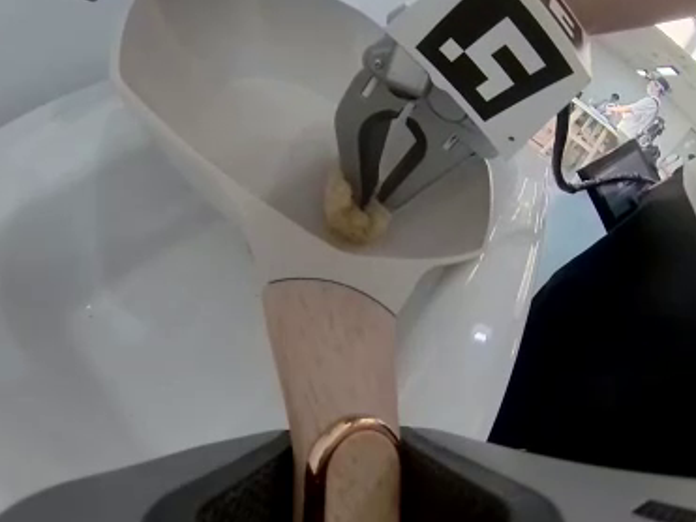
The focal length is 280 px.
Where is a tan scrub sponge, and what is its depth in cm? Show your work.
Location: (359, 226)
Edge pixels: (325, 194), (379, 237)
Span in pixels = sqrt((379 - 325)^2 + (237 - 194)^2) = 69 px
True span ≈ 5.8 cm
Depth = focal length * true span / span in pixels = 280 * 5.8 / 69 = 23.5 cm
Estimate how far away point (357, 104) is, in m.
0.173
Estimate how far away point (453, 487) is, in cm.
6.1
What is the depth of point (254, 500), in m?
0.062
